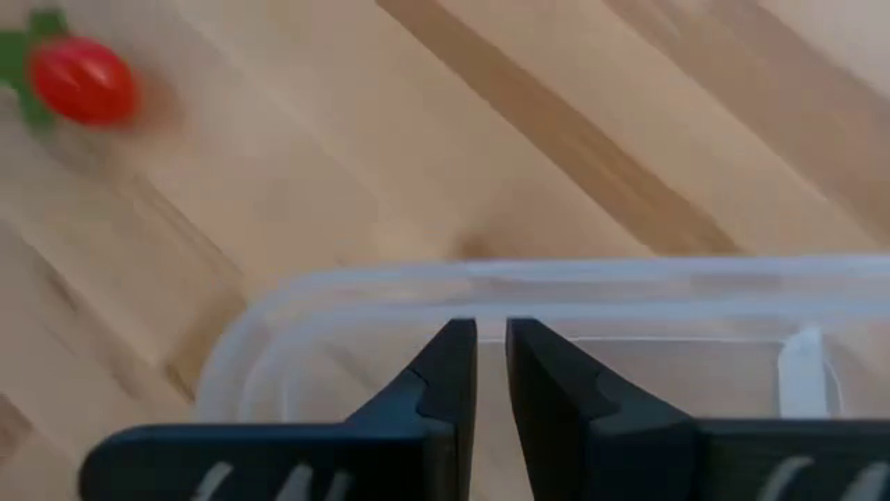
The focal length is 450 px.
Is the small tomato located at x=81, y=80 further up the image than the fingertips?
Yes.
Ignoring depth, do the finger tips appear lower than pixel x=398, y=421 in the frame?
No.
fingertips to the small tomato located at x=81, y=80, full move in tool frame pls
Left by 11.8 cm / up by 5.7 cm / forward by 4.4 cm.
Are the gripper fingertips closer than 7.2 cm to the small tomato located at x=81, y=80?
No.
